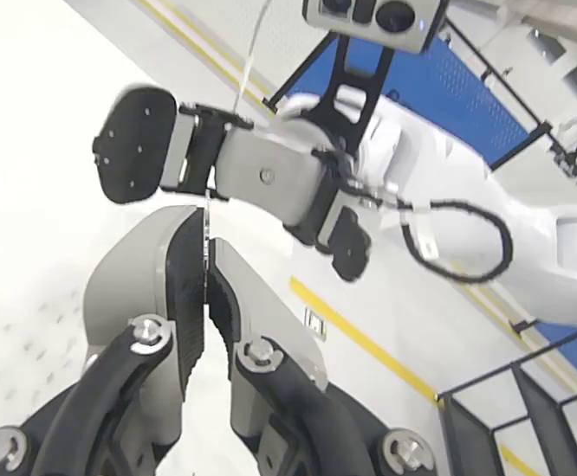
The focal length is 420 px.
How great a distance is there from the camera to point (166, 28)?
2697 millimetres

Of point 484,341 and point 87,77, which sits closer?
point 87,77

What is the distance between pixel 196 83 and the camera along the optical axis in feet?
8.29

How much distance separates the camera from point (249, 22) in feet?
9.18

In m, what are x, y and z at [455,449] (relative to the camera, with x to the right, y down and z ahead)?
(0.789, 1.007, 2.073)

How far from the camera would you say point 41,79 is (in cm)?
39.3

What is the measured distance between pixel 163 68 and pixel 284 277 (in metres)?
2.16

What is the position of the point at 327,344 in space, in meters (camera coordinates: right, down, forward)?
(0.166, 0.464, 1.860)

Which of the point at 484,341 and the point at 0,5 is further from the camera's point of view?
the point at 484,341

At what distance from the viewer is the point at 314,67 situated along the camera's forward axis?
9.818 ft

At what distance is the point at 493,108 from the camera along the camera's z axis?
2.88 metres

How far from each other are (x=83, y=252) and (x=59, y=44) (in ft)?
0.99

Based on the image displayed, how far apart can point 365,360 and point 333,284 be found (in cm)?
40.7

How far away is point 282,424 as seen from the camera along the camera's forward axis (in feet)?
0.28

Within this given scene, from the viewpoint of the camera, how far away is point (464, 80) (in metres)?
2.79

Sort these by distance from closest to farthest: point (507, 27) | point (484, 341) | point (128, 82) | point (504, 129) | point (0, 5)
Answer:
point (0, 5) → point (128, 82) → point (504, 129) → point (484, 341) → point (507, 27)

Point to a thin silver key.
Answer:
[210, 219]

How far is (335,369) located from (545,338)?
325.1 cm
